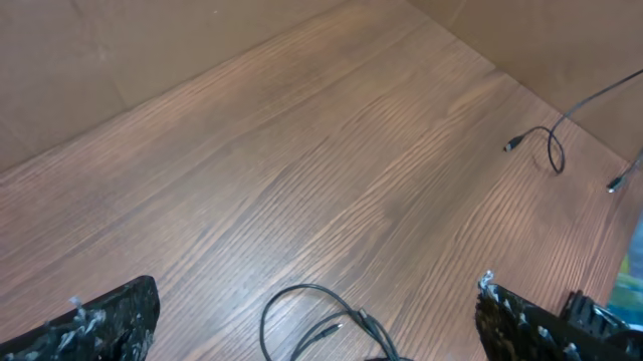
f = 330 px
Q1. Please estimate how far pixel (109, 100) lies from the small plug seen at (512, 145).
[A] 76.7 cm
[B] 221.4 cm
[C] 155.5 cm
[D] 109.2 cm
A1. A

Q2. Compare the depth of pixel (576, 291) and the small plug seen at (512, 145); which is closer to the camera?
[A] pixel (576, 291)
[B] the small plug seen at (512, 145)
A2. A

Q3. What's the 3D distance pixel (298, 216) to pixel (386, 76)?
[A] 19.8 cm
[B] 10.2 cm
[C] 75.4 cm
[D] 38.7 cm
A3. D

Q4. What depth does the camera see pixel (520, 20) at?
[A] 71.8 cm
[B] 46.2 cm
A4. A

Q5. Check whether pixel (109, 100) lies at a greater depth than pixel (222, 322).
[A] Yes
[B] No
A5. A

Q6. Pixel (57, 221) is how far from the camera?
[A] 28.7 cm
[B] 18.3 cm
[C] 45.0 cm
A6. C

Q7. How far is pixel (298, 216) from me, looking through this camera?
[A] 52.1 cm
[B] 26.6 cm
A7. A

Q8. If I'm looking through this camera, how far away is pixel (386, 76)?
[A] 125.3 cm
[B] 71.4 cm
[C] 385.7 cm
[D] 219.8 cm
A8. B

